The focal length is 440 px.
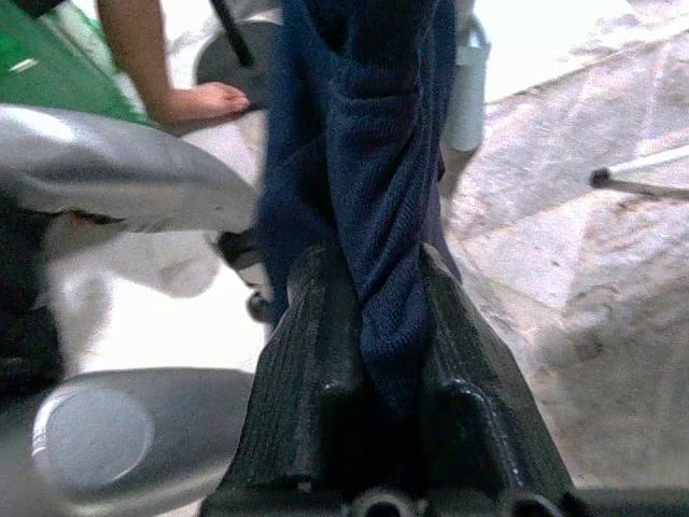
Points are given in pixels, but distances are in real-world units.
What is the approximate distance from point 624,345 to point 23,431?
89.4 centimetres

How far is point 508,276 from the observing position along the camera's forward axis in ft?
2.841

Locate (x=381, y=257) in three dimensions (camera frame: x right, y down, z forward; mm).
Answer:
(6, 1, 71)

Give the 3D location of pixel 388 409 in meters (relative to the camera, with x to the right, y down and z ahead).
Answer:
(0.006, 0.022, 0.064)

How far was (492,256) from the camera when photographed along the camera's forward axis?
2.894 ft

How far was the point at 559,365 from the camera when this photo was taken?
806mm

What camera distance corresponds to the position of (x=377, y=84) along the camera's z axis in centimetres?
6.9

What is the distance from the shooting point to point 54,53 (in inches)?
34.52

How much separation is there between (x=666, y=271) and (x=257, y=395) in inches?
39.33

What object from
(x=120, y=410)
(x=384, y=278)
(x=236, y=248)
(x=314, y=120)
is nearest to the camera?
(x=384, y=278)

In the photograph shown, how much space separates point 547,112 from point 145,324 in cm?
99.5

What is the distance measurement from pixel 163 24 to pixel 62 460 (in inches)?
34.51

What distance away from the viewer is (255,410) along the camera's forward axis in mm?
57

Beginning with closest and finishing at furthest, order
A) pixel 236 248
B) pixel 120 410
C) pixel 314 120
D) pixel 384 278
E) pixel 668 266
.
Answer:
pixel 384 278
pixel 314 120
pixel 120 410
pixel 236 248
pixel 668 266

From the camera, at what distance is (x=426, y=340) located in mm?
63

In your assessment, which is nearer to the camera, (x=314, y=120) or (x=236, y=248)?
(x=314, y=120)

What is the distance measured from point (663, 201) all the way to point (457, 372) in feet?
3.414

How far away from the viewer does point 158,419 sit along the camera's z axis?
25.1 cm

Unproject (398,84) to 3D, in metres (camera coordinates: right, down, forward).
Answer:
(0.009, -0.027, 0.069)

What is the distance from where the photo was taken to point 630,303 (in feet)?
2.708

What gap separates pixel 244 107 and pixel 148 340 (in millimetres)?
585

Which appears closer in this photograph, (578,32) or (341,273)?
(341,273)

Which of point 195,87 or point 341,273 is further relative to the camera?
point 195,87
